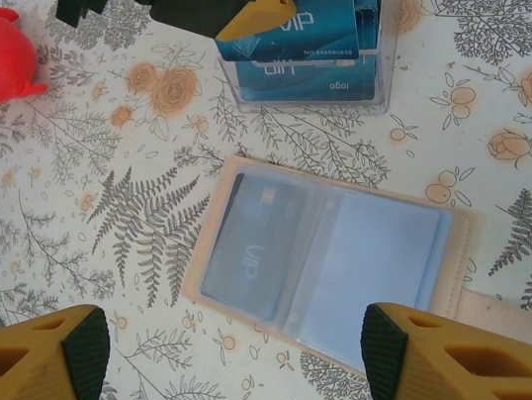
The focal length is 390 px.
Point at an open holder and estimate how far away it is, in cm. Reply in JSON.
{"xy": [331, 251], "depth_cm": 23.3}
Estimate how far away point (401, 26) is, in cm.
25.7
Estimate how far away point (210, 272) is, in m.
0.26
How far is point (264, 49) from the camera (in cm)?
23.5
